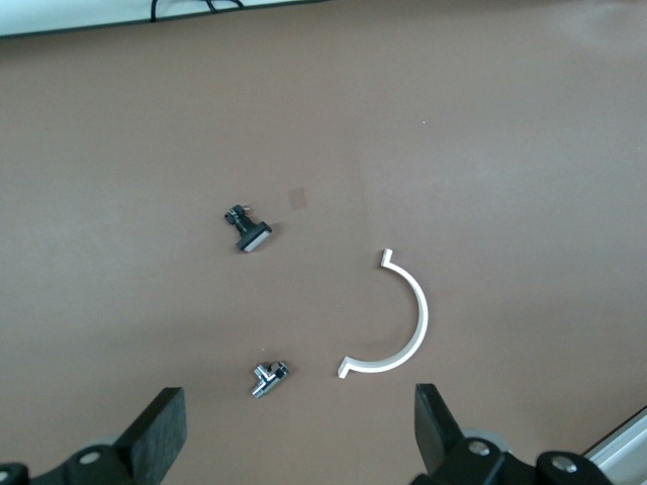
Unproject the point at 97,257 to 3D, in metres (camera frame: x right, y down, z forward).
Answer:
(-0.336, 0.015, 0.570)

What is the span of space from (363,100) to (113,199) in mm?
393

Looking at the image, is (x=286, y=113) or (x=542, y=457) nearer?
(x=542, y=457)

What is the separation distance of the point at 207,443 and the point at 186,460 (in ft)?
0.133

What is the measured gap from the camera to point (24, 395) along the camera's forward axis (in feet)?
1.870

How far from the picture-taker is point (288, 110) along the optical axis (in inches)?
22.52

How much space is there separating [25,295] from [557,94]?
33.05 inches

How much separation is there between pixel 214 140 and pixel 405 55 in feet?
1.010

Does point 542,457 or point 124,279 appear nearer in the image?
point 542,457

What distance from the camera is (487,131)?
576 millimetres

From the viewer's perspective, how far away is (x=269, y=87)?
0.571 metres

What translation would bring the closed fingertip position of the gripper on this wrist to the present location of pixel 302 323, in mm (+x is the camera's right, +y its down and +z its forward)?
(-25, 50, 410)

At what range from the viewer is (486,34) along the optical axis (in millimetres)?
576

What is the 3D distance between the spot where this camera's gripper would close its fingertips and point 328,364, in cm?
42.5

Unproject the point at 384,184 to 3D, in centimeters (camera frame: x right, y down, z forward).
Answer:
(8.5, -9.2, 57.5)

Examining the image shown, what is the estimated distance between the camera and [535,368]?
22.78 inches

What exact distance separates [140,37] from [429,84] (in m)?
0.429

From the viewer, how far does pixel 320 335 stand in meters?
0.574

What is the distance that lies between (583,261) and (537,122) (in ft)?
0.713

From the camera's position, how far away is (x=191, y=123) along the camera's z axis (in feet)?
1.869

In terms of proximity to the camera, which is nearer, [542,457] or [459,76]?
[542,457]

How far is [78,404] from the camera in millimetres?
571

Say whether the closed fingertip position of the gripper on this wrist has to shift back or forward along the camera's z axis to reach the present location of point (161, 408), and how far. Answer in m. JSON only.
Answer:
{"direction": "back", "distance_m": 0.033}

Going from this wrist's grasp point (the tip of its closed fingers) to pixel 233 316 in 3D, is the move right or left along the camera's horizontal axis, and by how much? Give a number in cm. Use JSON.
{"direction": "left", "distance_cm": 12.7}

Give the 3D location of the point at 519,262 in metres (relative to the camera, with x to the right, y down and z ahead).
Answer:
(0.285, 0.023, 0.577)
